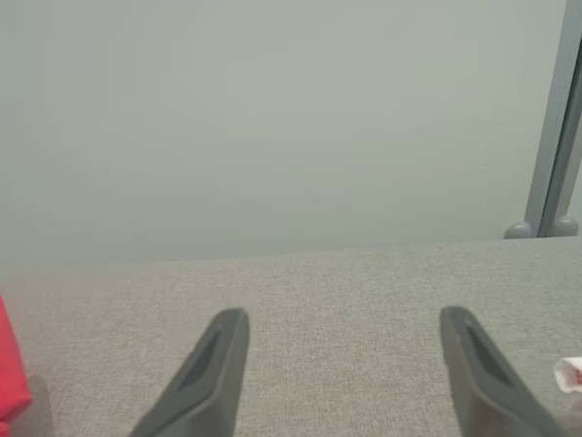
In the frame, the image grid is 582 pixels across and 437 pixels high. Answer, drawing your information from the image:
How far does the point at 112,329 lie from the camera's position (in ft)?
1.042

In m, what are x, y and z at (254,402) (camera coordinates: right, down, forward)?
(-0.019, 0.093, 0.237)

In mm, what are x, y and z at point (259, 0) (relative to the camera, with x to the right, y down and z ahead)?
(-32, -238, 576)

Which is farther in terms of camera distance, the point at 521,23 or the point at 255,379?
the point at 521,23

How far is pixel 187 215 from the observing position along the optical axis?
67.9cm

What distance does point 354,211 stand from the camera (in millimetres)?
681

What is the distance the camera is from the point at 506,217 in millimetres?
692

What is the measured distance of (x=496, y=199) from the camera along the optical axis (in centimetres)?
67.8

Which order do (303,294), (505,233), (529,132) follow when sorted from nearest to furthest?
(303,294) < (529,132) < (505,233)

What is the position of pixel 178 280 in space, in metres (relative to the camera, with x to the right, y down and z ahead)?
(-0.085, 0.048, 0.375)

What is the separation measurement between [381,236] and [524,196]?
0.712ft

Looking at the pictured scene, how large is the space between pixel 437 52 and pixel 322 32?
0.459 ft

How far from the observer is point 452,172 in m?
0.658

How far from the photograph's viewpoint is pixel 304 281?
1.155ft

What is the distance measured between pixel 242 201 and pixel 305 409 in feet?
1.518

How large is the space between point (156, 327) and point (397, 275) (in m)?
0.170

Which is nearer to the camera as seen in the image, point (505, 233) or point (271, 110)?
point (271, 110)

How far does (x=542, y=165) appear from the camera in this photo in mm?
662

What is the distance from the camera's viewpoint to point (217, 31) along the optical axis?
58.9 centimetres

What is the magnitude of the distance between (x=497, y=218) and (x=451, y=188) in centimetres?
9.2

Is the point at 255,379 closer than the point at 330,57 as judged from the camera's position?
Yes

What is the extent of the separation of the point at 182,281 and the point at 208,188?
0.305 m

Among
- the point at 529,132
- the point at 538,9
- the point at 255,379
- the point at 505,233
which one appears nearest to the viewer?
the point at 255,379
